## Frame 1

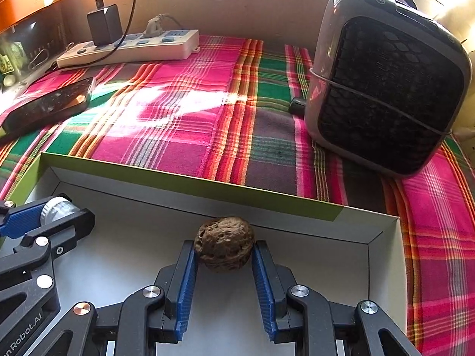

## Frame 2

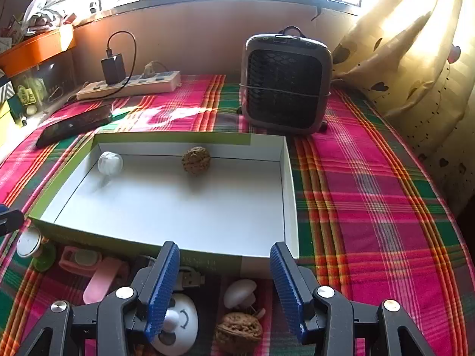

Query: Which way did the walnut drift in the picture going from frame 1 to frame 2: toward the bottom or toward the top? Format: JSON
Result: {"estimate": "toward the top"}
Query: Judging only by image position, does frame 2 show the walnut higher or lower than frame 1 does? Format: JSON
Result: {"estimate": "higher"}
